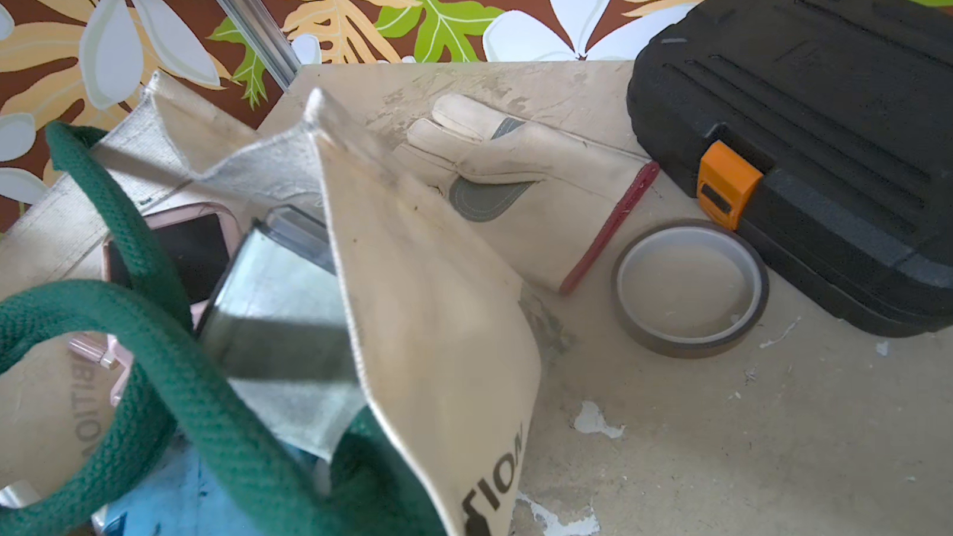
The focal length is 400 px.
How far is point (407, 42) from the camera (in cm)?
51.7
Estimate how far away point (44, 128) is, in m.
0.444
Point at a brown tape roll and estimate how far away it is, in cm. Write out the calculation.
Position in the image: (688, 285)
Edges: (678, 222), (703, 357)
Apparent size = sqrt((703 - 678)**2 + (357 - 222)**2) = 137 px
Real size ~ 9.3 cm
Depth = focal length * real size / apparent size = 400 * 9.3 / 137 = 27.2 cm
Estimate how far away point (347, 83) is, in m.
0.552
